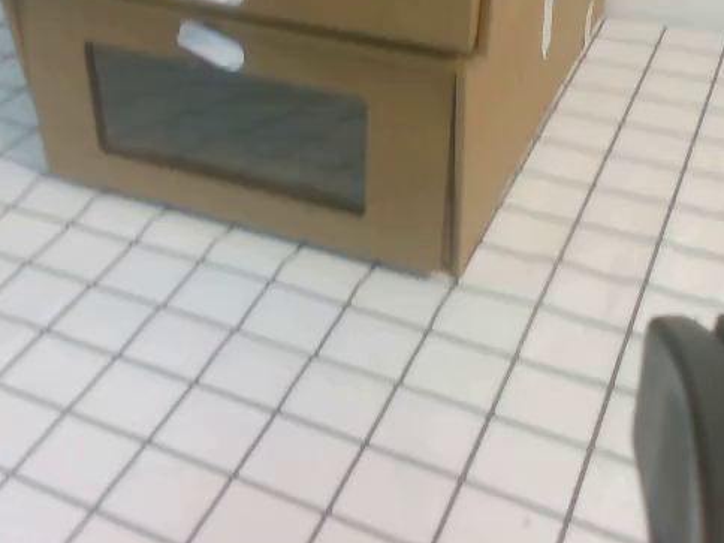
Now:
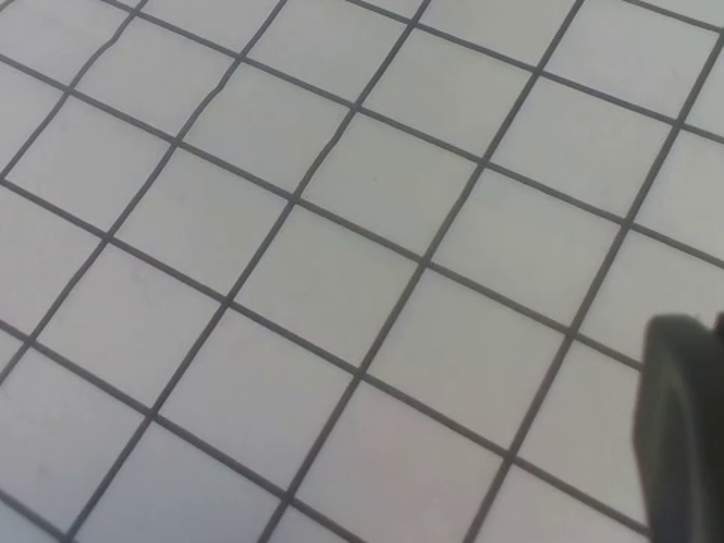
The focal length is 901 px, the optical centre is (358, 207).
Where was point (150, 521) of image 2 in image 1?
out of view
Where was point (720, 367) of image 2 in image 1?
on the gripper
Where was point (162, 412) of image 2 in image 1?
out of view
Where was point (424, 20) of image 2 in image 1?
out of view
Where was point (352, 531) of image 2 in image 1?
out of view
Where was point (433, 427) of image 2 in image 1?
out of view
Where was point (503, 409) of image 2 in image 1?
out of view
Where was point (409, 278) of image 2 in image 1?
out of view
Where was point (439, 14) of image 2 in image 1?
out of view
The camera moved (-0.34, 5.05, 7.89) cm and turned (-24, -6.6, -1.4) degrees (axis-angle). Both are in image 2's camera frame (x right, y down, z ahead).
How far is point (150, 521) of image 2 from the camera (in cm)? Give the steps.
In image 1: out of view, so can't triangulate
Estimated depth ~ 25.2 cm
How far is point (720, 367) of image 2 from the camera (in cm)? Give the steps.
In image 1: it moves with the camera, so can't triangulate
Estimated depth ~ 9.1 cm
